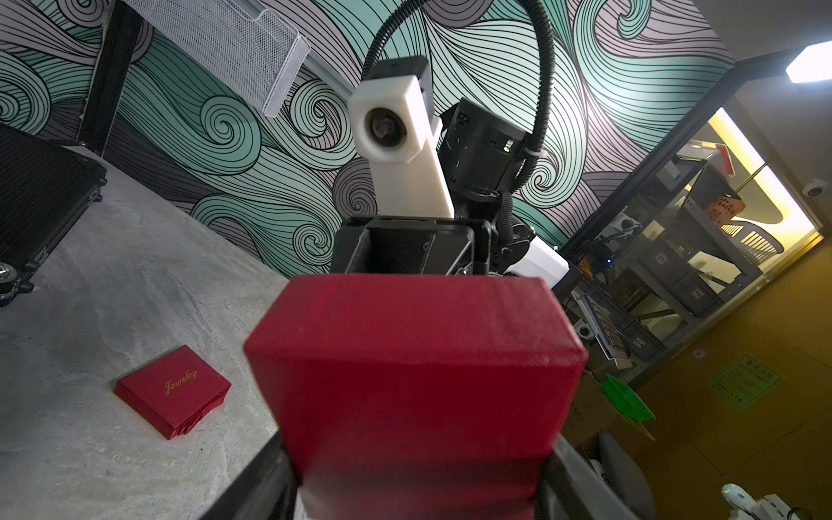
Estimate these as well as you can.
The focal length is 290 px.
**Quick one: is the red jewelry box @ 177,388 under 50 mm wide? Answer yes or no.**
No

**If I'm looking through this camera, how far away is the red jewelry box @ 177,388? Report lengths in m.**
0.366 m

